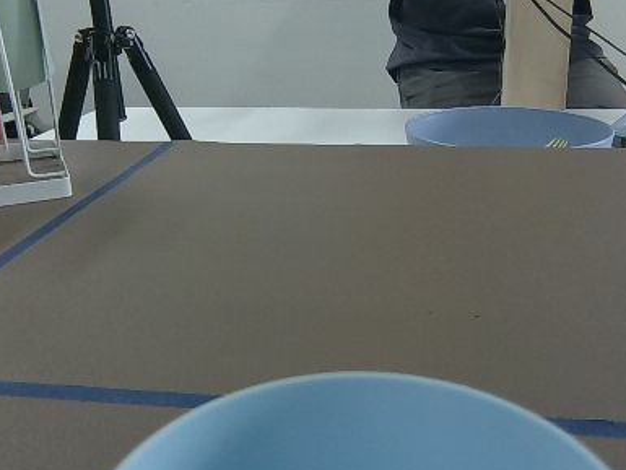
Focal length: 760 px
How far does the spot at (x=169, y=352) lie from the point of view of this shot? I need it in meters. About 0.326 m from the camera.
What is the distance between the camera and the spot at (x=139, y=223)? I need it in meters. 0.481 m from the camera.
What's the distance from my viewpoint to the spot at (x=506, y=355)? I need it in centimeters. Close to 31.4 cm.
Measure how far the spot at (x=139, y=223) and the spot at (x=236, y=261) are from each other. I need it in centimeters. My estimate is 9.5 cm.
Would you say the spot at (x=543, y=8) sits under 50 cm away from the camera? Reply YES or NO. NO.
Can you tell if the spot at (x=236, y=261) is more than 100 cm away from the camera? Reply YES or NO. NO.
